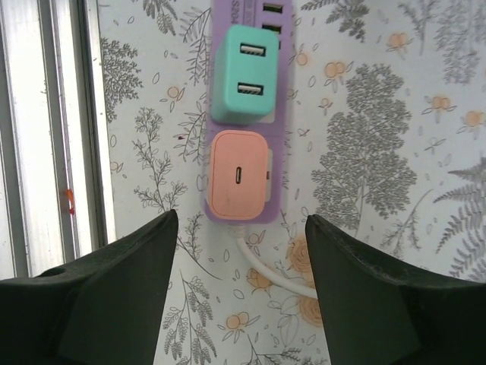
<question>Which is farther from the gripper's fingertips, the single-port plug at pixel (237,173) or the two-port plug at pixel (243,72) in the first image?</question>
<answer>the two-port plug</answer>
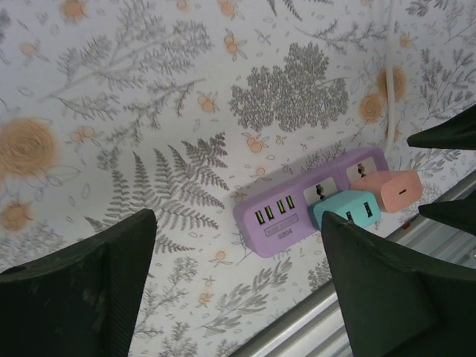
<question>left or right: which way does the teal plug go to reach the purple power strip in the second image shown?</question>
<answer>left</answer>
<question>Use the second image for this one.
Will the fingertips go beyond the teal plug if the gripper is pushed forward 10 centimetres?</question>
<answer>yes</answer>
